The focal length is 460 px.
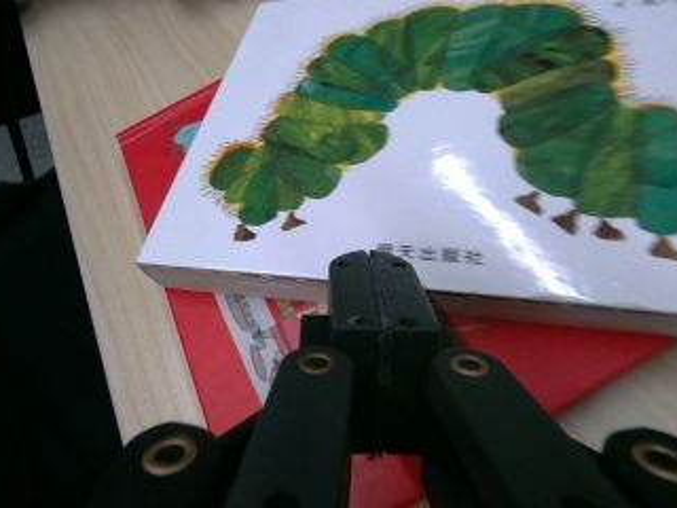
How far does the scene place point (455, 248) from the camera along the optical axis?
11.4 centimetres

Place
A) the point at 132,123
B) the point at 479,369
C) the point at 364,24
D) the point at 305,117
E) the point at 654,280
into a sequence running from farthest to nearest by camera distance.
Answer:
the point at 132,123, the point at 364,24, the point at 305,117, the point at 654,280, the point at 479,369

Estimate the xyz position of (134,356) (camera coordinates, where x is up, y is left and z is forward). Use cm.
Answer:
(-3.2, 6.4, 14.2)

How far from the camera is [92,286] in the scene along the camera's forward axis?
0.161 m

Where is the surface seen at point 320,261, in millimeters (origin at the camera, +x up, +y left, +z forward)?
(-2, 5, 119)

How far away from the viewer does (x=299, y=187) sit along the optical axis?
13.3 cm

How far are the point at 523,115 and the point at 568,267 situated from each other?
5.0cm

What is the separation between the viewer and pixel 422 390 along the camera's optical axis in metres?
0.072

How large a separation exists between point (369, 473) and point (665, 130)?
0.371 feet

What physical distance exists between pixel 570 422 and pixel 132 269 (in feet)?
0.467

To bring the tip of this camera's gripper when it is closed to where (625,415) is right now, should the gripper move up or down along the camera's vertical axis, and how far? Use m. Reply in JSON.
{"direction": "down", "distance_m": 0.031}

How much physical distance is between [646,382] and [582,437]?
0.020 metres

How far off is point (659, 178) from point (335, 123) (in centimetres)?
8.7

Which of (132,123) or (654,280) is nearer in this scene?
(654,280)

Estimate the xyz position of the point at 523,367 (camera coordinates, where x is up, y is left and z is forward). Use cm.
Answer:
(-2.7, -4.4, 11.0)

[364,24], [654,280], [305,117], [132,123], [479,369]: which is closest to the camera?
[479,369]

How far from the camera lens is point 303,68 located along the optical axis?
16.3 cm

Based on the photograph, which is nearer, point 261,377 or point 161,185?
point 261,377

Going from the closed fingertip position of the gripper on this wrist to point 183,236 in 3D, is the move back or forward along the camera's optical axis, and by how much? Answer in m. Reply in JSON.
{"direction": "forward", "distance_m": 0.020}

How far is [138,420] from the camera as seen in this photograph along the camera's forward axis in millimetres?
131

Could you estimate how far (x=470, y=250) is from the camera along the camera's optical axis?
0.369 feet

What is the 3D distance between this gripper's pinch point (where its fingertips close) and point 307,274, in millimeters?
13

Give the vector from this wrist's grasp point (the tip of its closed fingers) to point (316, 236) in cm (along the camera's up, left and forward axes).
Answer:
(1.1, 1.0, 1.0)

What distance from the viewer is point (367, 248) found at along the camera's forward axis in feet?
0.389

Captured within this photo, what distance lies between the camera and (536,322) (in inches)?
4.48

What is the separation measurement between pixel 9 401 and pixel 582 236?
258 mm
